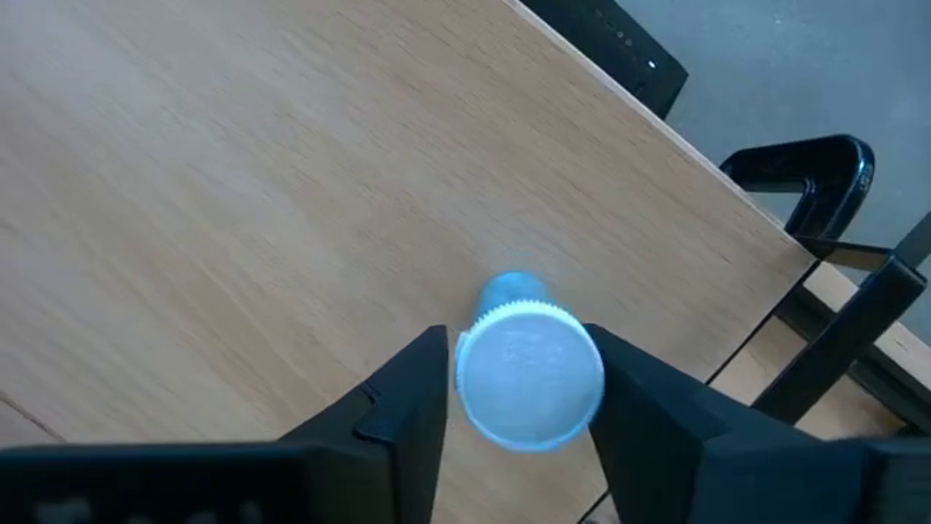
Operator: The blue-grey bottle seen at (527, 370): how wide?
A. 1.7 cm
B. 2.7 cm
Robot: B
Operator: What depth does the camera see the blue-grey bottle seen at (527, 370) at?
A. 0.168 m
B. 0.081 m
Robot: B
